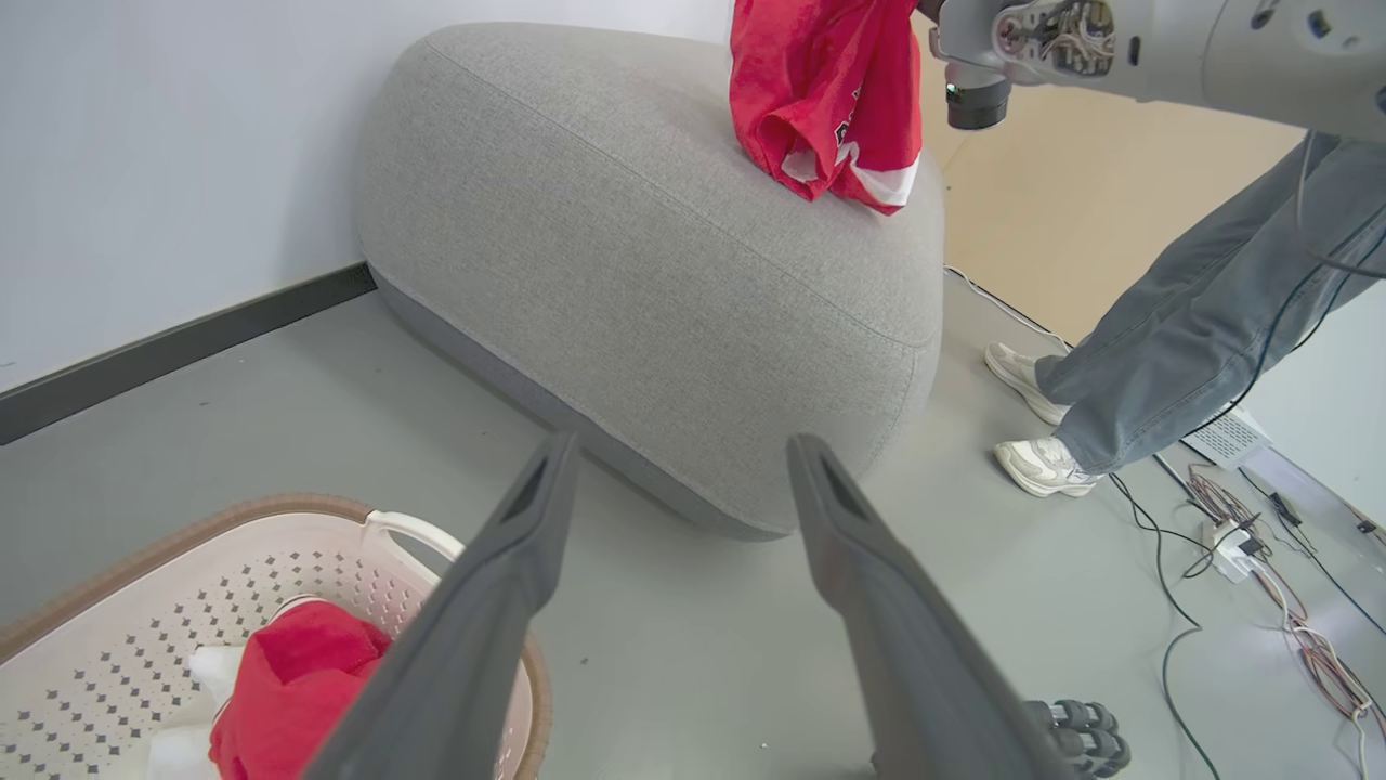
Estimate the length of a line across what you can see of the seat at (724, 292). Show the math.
Actual span ≈ 52.5 cm
Edge pixels: (374, 99), (924, 403)
Span in the image = √((924 − 374)² + (403 − 99)²) = 628 px
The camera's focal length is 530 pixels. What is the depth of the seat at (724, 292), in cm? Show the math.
Distance = focal length × actual span ÷ span in the image = 530 × 52.5 ÷ 628 = 44.3 cm
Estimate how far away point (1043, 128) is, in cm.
139.6
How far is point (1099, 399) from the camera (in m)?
0.899
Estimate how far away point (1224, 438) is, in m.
1.440
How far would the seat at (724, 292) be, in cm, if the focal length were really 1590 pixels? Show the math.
Distance = focal length × actual span ÷ span in the image = 1590 × 52.5 ÷ 628 = 132.9 cm
